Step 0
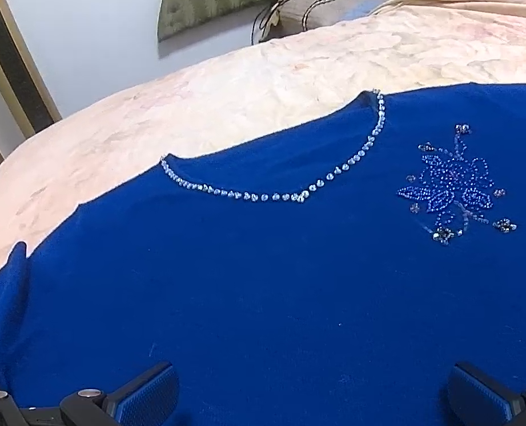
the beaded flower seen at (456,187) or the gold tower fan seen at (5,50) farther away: the gold tower fan
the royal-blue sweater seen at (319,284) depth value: 21.2 cm
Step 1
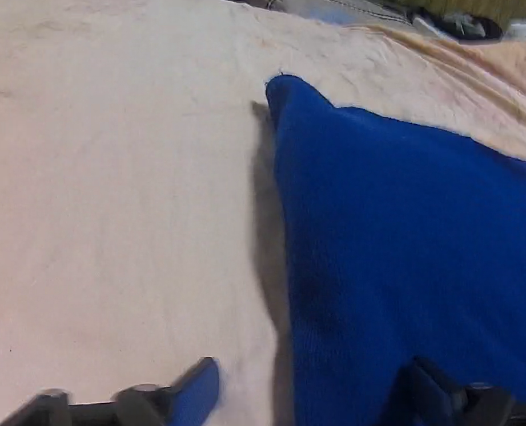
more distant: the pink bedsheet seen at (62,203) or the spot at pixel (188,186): the spot at pixel (188,186)
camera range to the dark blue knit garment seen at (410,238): 19.2 cm
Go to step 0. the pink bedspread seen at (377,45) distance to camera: 51.2 cm
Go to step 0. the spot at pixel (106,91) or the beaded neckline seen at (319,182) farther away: the spot at pixel (106,91)
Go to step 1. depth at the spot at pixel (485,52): 70.2 cm
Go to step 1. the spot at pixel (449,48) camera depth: 65.1 cm
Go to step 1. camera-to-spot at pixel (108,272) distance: 17.8 cm
